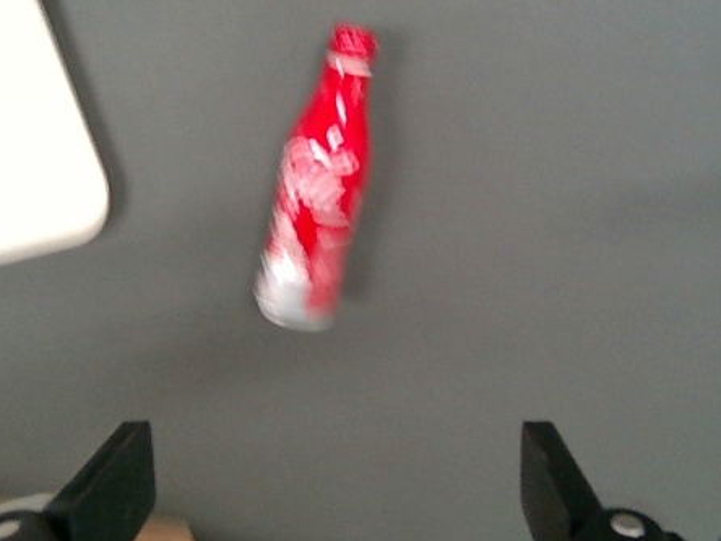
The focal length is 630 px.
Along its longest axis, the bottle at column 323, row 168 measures 20.2 cm.
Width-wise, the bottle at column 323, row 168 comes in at 5.3 cm.
